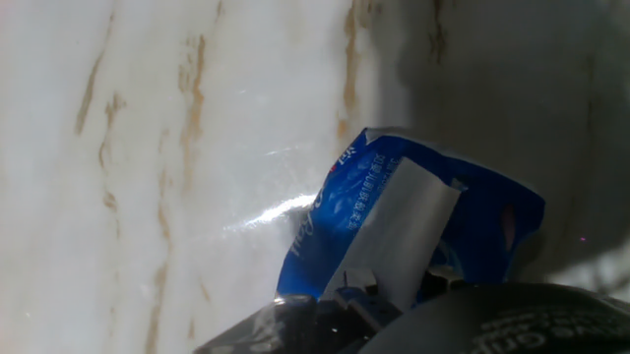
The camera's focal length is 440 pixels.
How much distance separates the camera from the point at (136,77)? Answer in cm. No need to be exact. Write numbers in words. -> Twenty-six centimetres.
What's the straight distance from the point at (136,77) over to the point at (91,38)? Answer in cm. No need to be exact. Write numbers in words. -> Three centimetres.
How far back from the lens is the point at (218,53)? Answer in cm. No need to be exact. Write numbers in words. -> Twenty-five centimetres.
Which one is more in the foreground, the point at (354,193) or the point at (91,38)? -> The point at (354,193).
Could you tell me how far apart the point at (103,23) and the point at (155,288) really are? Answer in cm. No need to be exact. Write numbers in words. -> Sixteen centimetres.
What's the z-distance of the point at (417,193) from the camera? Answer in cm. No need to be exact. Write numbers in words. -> Twenty centimetres.
